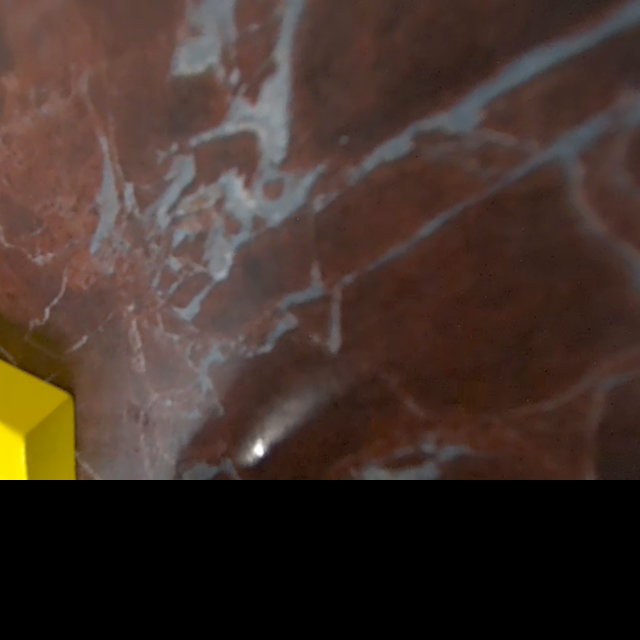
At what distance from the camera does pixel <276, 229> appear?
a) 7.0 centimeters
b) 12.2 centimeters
a
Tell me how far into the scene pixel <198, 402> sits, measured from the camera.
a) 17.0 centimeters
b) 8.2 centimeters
b
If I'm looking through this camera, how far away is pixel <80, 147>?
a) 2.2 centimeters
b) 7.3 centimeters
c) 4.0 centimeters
b
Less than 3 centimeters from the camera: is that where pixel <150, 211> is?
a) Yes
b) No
b
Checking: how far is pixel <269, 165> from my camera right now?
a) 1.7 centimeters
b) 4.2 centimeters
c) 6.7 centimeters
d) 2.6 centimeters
c
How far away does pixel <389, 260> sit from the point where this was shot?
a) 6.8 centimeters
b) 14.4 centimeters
a
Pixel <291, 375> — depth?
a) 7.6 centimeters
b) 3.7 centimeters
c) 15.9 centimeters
a
